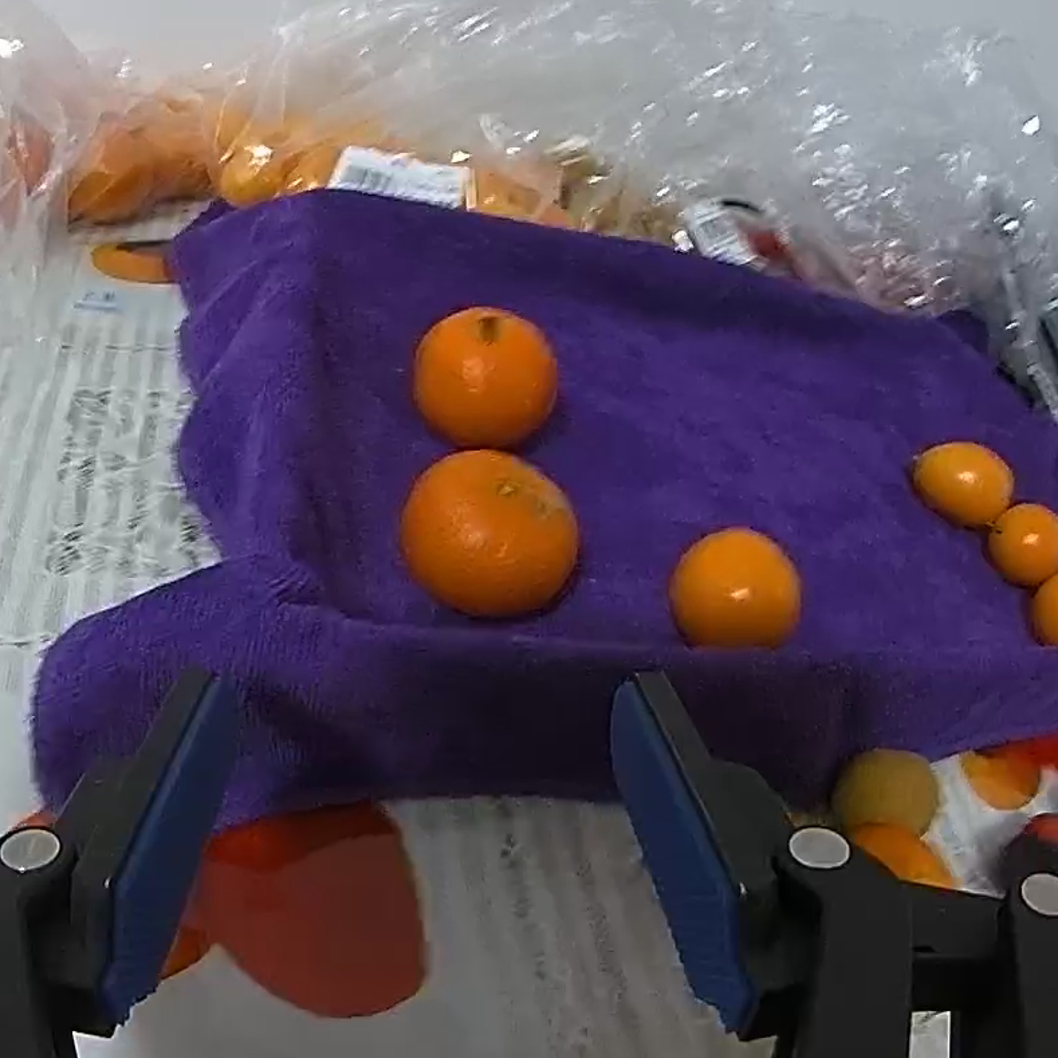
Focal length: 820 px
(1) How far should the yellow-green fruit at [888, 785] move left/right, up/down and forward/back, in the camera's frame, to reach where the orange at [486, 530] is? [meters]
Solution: left by 0.092 m / up by 0.059 m / forward by 0.022 m
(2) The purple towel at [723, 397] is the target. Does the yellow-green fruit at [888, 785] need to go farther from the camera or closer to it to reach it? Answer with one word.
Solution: farther
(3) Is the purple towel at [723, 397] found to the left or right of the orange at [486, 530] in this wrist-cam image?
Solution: right
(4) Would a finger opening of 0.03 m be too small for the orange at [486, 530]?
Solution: yes
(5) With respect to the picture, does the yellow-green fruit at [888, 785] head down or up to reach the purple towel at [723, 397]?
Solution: up
